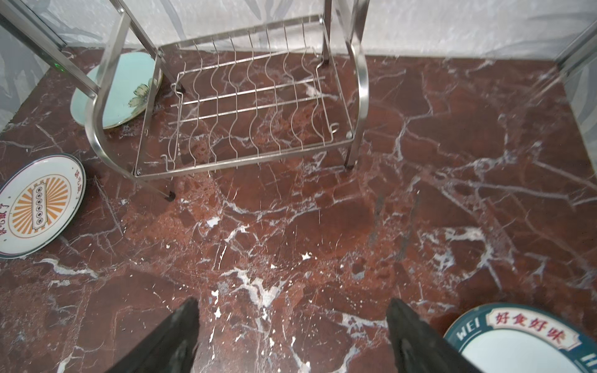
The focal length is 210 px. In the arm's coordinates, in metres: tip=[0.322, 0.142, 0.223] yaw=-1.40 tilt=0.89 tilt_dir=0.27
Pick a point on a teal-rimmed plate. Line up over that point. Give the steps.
Teal-rimmed plate: at (517, 342)
Spot straight below the gripper: (307, 295)
Offset right in the picture: about 0.241 m
Offset up in the picture: about -0.046 m
Picture right, in the arm's axes = (cos(yaw), sin(yaw)) = (cos(-1.40), sin(-1.40)) = (0.170, -0.985)
Picture up, in the arm's axes = (-sin(yaw), cos(yaw)) = (0.985, 0.170)
Move = offset right * picture right + offset up * picture up = 0.241 * (0.170, -0.985) + (-0.046) * (0.985, 0.170) = (-0.004, -0.245) m
New position = tip + move = (0.322, 0.142) + (-0.004, -0.245) = (0.318, -0.103) m
Distance to move = sqrt((-0.004)^2 + (-0.245)^2) = 0.245 m
Already lined up (within 0.02 m)? 0.245 >= 0.02, so no
